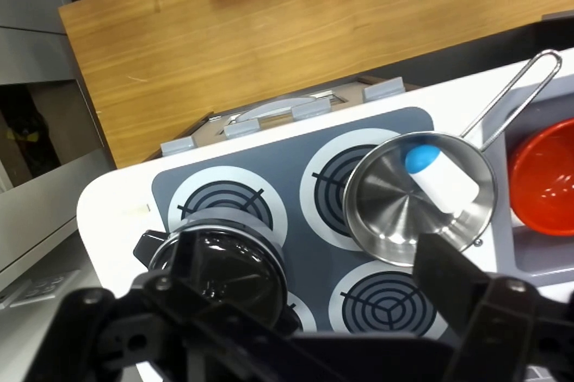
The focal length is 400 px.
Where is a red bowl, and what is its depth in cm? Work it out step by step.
Location: (545, 166)
Edge pixels: (545, 129), (545, 233)
Size in pixels = 233 - 129 = 104 px
Real size: about 9.5 cm
Distance = focal length * real size / size in pixels = 400 * 9.5 / 104 = 36.5 cm
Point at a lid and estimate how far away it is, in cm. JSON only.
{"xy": [238, 277], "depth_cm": 32.6}
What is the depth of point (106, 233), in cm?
41.1
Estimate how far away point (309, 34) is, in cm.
79.2
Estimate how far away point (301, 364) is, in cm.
7.6
